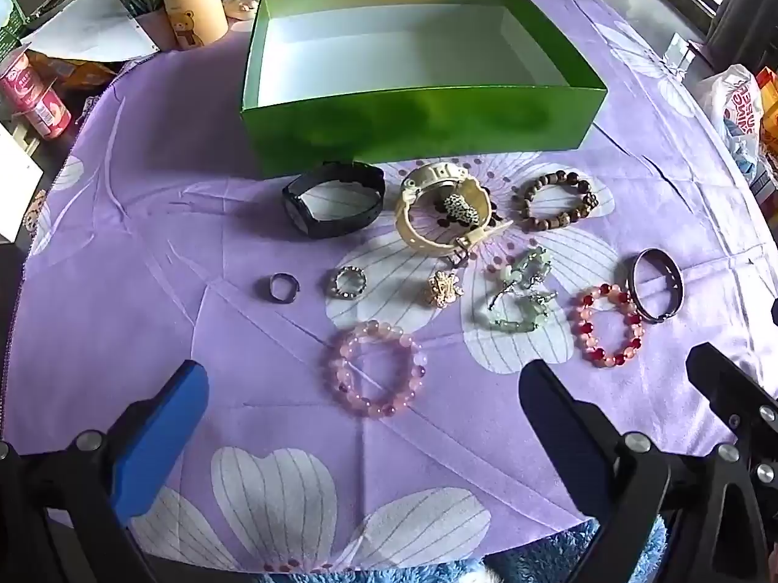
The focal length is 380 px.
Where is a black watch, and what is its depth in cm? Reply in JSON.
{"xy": [332, 171], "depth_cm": 27.5}
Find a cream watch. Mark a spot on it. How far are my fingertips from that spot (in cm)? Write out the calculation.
Where the fingertips would meet: at (361, 352), depth: about 13.1 cm
Cream watch: at (442, 174), depth: about 23.6 cm
Forward = object depth - fingertip depth = 23.6 - 13.1 = 10.5 cm
Right of the fingertips: about 5.2 cm
Down from the fingertips: about -8.6 cm
Total distance = sqrt(forward^2 + right^2 + down^2) = sqrt(10.5^2 + 5.2^2 + (-8.6)^2) = 14.5 cm
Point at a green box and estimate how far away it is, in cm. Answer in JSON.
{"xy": [373, 71], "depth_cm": 34.5}
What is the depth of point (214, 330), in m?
0.234
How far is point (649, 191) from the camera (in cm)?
27.4
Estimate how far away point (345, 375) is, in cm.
21.9
